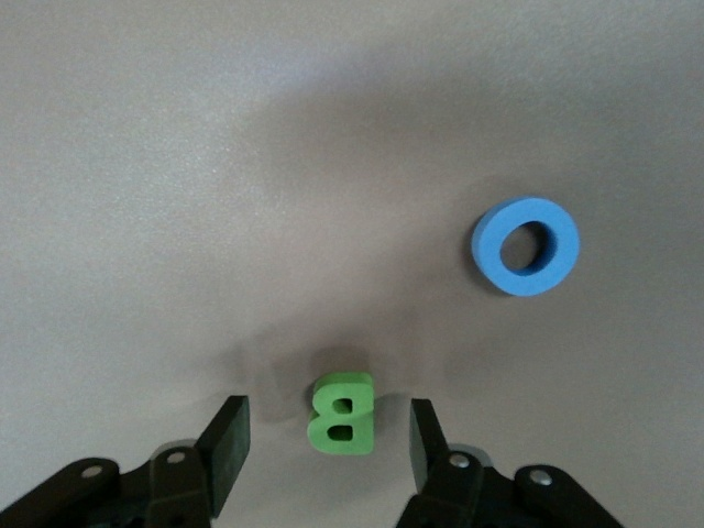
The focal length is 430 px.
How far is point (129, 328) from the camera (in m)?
0.16
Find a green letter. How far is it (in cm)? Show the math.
Position in the image: (341, 428)
Endpoints: (312, 413), (372, 413)
Apparent size = 372 − 312 = 60 px
Actual size ≈ 2.2 cm
Depth = focal length × actual size / apparent size = 430 × 2.2 / 60 = 15.8 cm
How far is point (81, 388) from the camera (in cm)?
16.4
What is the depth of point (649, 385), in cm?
16.2
